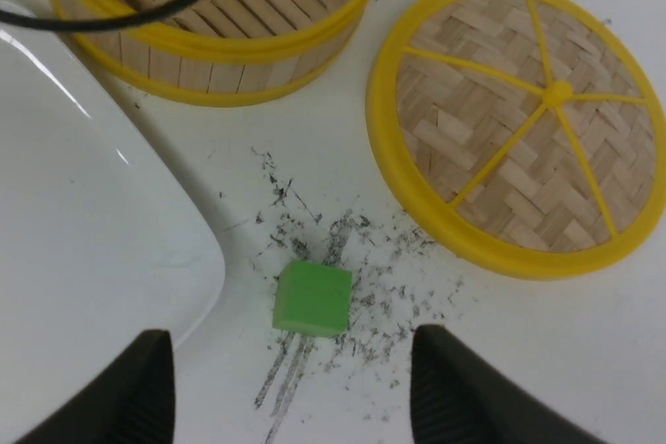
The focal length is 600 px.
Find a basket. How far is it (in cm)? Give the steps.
Pixel: (519, 136)
Endpoints: (404, 17), (635, 248)
Span in the image = √((635 − 404)² + (248 − 17)²) = 327 px
Physical span ≈ 21.9 cm
Distance from the camera = focal length × physical span ÷ span in the image = 600 × 21.9 ÷ 327 = 40.2 cm
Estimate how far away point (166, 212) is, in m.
0.36
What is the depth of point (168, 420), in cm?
11.2
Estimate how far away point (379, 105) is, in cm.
39.6
